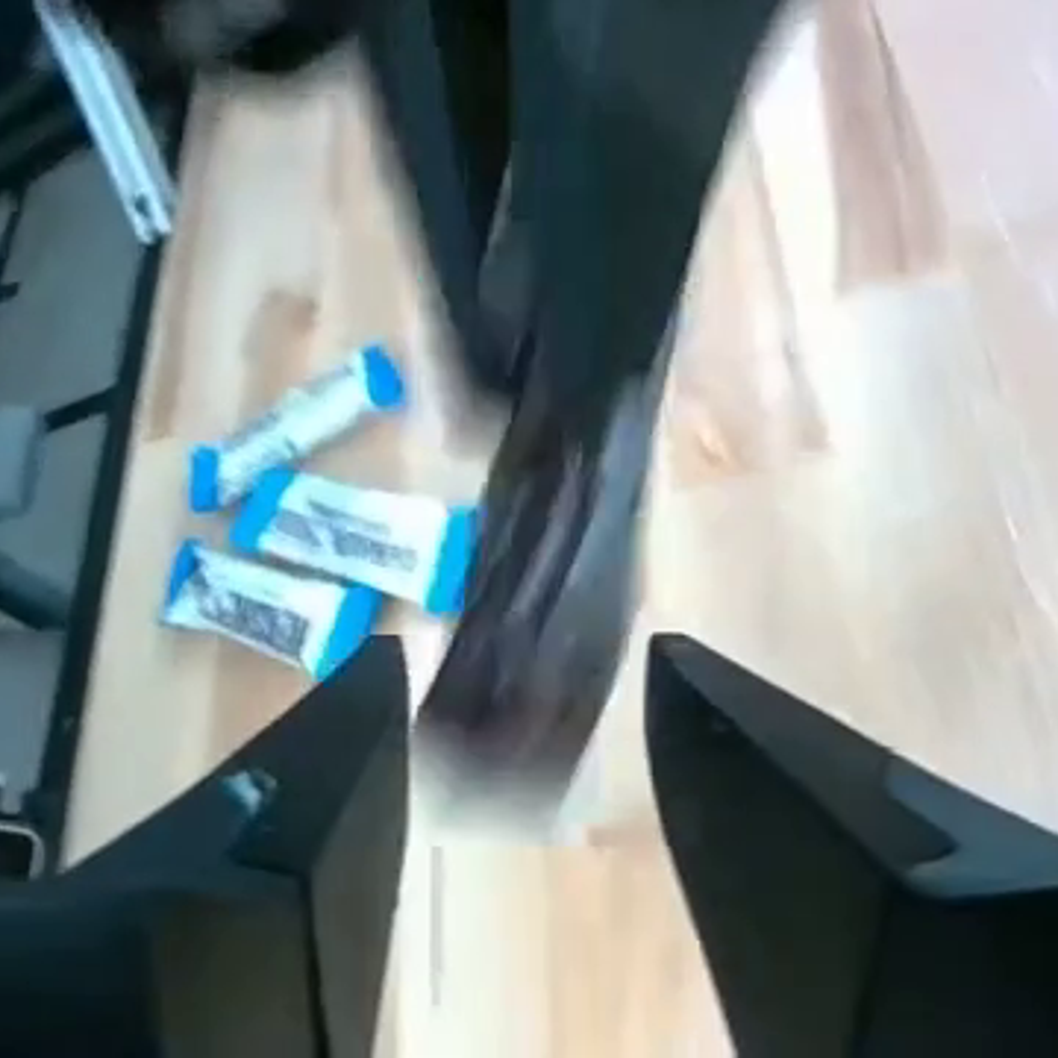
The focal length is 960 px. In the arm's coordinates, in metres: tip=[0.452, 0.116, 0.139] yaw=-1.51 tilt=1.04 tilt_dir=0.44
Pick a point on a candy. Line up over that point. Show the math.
Candy: at (539, 559)
Spot straight below the gripper: (840, 892)
Gap right in the image ≈ 0.000 m
Gap up in the image ≈ 0.015 m
Image right, in the arm's axes = (cos(yaw), sin(yaw)) = (cos(-1.51), sin(-1.51)) = (0.061, -0.998)
Image up, in the arm's axes = (-sin(yaw), cos(yaw)) = (0.998, 0.061)
Move = gap right × image right + gap up × image up = 0.000 × (0.061, -0.998) + 0.015 × (0.998, 0.061) = (0.015, 0.001) m
New position = tip + move = (0.452, 0.116) + (0.015, 0.001) = (0.467, 0.117) m
Distance to move = √(0.015² + 0.001²) = 0.015 m
Lined up already (within 0.02 m)? 0.015 < 0.02, so yes
